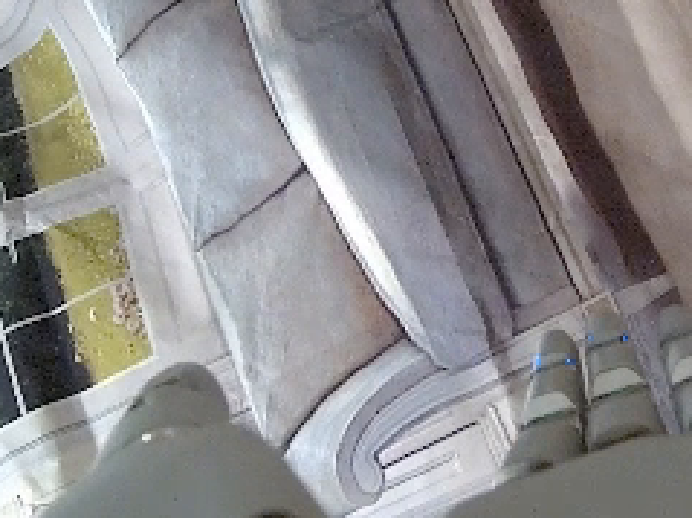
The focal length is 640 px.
### Pick the farther one: point [441, 308] or point [88, 418].
point [88, 418]

### Measure how far point [88, 418] and point [218, 360] are from each other. I need it in cm.
13.3

### Which of these two is further from the camera: point [218, 360], point [389, 406]?
point [218, 360]

### Report the point-to-point distance between point [259, 377] and point [389, 406]. I need it in cm.
13.4

### Find the depth of point [259, 377]. I need it in cm.
61.1

### I'd like to know the distance between point [441, 308] and point [221, 4]. I need it in cm.
32.9

### What's the depth to point [221, 4] (cm)?
63.1

### Need depth of point [250, 415] from the camera. I need it in cm.
61.2

